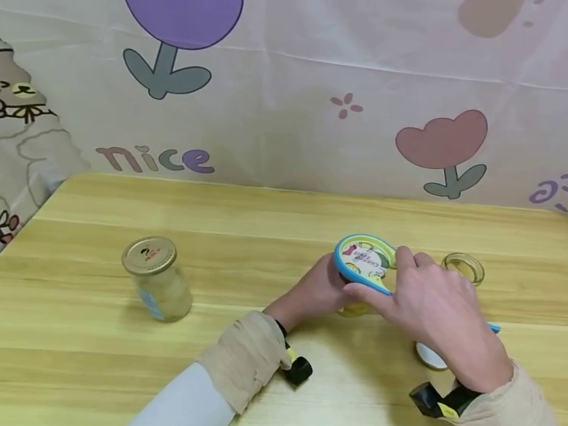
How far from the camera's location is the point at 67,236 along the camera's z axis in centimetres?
59.4

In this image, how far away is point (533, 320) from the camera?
0.500 m

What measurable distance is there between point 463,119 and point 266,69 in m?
0.316

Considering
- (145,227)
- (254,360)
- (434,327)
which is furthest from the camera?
(145,227)

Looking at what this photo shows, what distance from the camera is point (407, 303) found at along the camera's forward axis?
34.9 centimetres

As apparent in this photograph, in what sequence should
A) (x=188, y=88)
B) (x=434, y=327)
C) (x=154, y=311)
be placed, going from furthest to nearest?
(x=188, y=88) > (x=154, y=311) > (x=434, y=327)

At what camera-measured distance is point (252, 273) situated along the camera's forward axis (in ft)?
1.803

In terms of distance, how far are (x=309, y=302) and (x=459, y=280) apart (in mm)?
176

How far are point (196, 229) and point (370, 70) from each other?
39.2cm

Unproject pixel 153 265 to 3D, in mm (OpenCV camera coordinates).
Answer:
(-139, 63, 397)

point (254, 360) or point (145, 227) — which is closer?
point (254, 360)

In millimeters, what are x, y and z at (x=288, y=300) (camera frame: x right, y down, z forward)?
(7, 124, 456)

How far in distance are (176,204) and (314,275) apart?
1.064ft

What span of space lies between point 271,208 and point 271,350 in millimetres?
304

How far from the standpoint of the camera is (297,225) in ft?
2.018

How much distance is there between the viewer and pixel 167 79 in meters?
0.505

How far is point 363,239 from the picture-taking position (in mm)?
449

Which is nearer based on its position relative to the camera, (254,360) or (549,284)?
(254,360)

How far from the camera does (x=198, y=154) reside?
634mm

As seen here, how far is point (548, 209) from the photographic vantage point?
2.209 feet

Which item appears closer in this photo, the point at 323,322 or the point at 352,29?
the point at 352,29

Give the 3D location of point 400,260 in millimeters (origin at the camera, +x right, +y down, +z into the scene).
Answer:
(132, 61, 390)

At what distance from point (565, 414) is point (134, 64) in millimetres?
753
